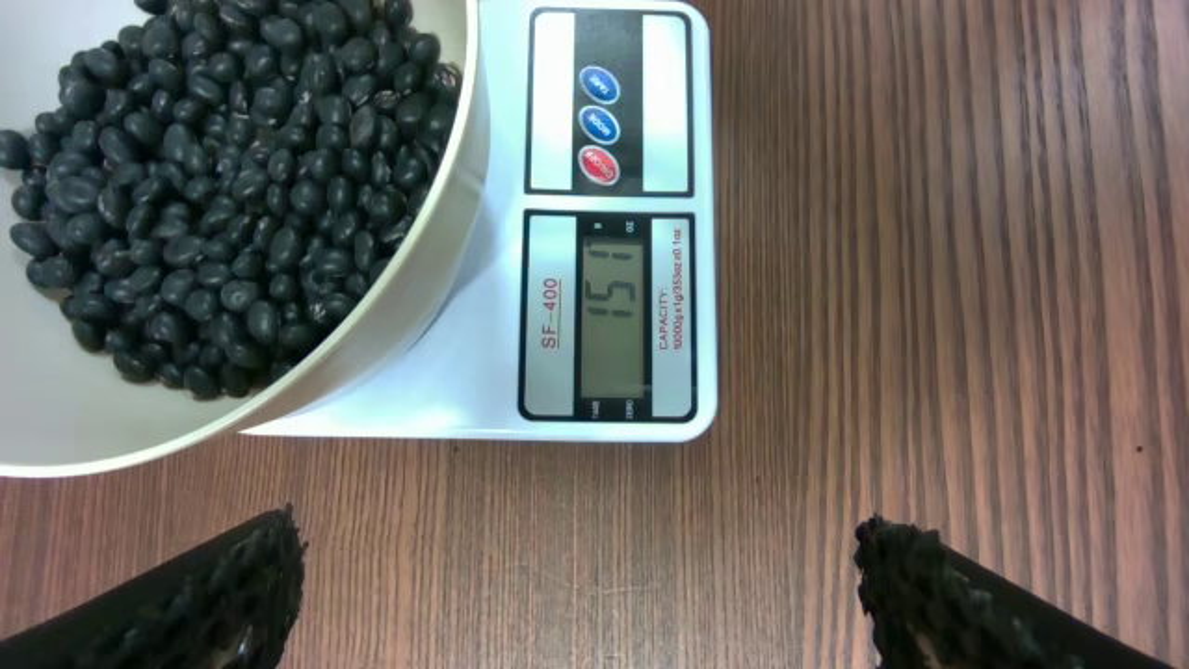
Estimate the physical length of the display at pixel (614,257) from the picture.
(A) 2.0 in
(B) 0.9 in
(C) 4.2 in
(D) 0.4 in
A
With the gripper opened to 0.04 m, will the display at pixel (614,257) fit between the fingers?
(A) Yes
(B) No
A
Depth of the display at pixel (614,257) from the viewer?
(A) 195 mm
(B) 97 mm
A
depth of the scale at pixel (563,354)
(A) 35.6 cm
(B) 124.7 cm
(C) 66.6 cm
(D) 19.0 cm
D
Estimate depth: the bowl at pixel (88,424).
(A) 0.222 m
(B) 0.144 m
B
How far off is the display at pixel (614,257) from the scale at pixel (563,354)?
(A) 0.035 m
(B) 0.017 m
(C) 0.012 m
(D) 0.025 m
A
